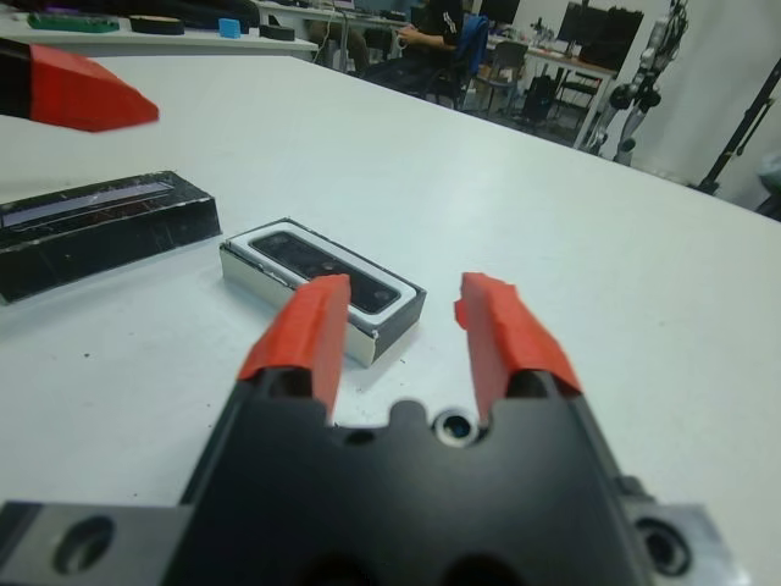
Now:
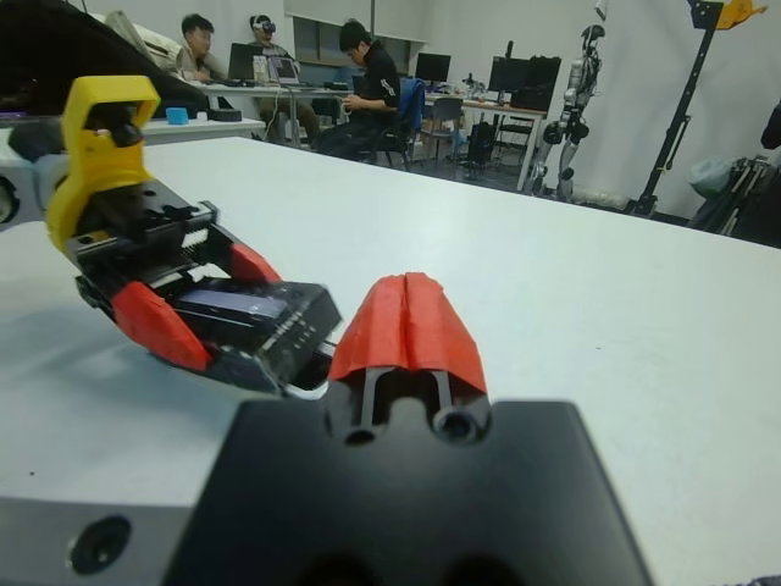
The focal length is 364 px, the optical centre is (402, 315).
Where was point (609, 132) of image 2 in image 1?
[681, 104]
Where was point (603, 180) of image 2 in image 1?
[665, 157]
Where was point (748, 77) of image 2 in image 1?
out of view
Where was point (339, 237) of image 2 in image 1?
[388, 173]
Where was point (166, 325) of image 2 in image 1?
moved
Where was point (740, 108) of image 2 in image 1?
out of view
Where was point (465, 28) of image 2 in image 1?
out of view
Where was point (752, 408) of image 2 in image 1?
out of view
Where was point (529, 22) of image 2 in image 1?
out of view
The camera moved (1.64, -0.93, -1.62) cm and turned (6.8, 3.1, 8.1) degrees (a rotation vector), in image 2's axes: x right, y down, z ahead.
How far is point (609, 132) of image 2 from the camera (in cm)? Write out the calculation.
Same point in image 1: (681, 104)
Lens distortion: small
Without the rotation = (681, 104) rotated by (-6.8, -3.1, -8.1) degrees = (609, 133)
Shift in y = 133 − 132 = 1 px, too small to triangulate
Depth by eye ≈ 288.2 cm
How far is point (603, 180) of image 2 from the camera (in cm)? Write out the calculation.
Same point in image 1: (665, 157)
Lens distortion: small
Without the rotation = (665, 157) rotated by (-6.8, -3.1, -8.1) degrees = (605, 180)
Shift in x = 605 − 603 = 2 px, too small to triangulate
Depth by eye ≈ 302.0 cm
